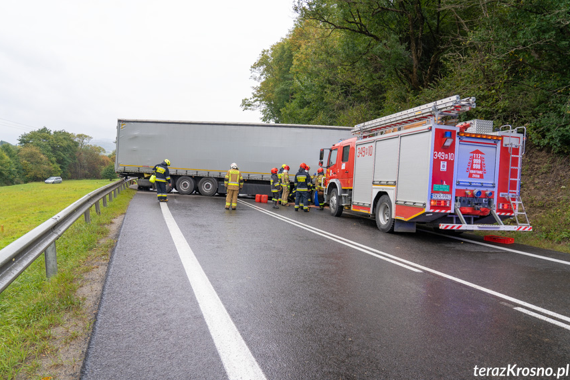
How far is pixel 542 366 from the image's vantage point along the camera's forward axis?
296 cm

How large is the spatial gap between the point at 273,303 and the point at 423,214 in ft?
17.7

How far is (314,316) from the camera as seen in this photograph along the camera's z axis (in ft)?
12.7

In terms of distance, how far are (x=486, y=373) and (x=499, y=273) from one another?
3486 millimetres

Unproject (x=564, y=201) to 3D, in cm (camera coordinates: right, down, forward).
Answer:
(766, 30, 1087)

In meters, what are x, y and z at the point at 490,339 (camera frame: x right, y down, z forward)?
(1.77, 1.28, 3.41)

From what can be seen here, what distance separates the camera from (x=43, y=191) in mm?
42319

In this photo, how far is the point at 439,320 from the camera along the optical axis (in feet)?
12.6

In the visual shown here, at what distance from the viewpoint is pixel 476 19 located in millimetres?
15357

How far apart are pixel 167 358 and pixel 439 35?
69.7 ft

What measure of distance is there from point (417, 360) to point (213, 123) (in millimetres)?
18860

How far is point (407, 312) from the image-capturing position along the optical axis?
13.3ft

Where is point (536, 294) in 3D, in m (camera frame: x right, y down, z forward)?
(3.09, 1.27, 4.87)

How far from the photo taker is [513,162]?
8993mm

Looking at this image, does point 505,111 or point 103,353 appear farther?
point 505,111

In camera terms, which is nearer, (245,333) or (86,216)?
(245,333)

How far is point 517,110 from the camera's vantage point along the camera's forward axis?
43.5 feet

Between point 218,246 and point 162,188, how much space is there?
900 centimetres

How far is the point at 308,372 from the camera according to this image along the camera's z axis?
2.78m

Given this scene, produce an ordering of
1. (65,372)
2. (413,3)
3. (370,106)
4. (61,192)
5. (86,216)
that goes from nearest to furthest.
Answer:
(65,372), (86,216), (413,3), (370,106), (61,192)

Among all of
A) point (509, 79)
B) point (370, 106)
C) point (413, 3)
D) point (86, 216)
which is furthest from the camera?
point (370, 106)

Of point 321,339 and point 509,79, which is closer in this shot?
point 321,339

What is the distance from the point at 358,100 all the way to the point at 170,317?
83.1 feet
